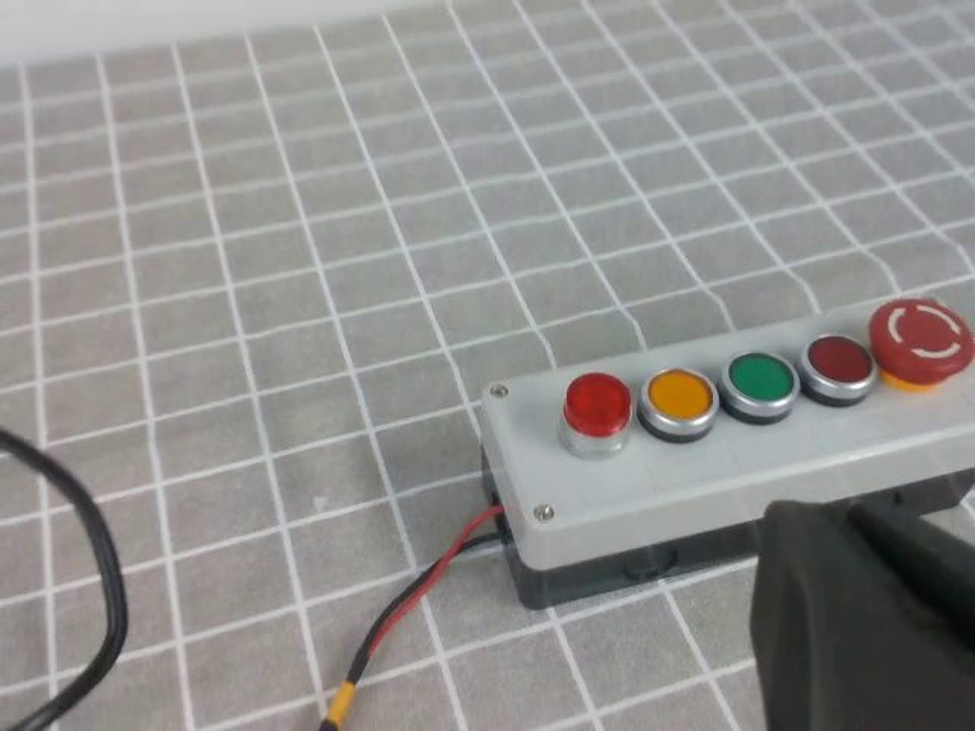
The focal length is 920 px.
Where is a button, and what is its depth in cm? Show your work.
Location: (678, 399)
Endpoints: (641, 399), (716, 411)
Apparent size = √((716 − 641)² + (411 − 399)²) = 76 px
Physical size ≈ 2.8 cm
Distance = focal length × physical size / apparent size = 920 × 2.8 / 76 = 33.9 cm
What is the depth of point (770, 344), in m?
0.38
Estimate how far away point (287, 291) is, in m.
0.51
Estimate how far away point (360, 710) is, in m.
0.36
